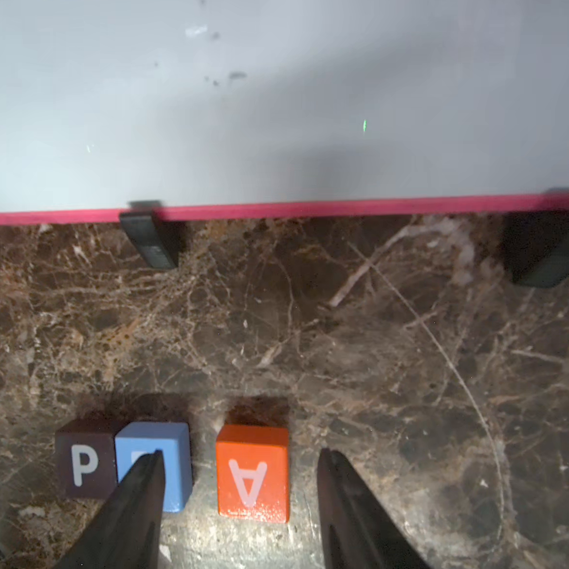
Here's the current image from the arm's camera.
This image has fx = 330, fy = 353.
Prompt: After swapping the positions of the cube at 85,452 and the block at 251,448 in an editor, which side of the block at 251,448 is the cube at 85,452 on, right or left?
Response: right

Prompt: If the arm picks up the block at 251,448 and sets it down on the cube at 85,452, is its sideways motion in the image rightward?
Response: no

